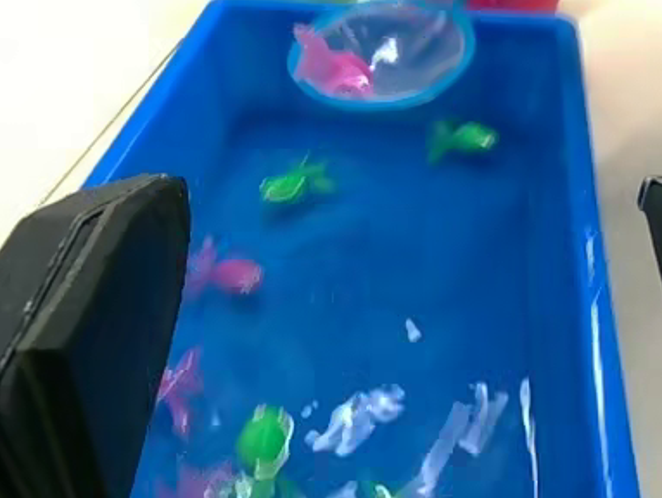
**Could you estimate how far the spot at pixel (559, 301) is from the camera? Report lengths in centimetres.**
The spot at pixel (559, 301) sits about 22.7 cm away.

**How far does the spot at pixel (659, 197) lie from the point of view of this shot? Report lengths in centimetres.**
9.3 cm, roughly.

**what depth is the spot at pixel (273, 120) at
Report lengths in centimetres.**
Around 38.3 cm.

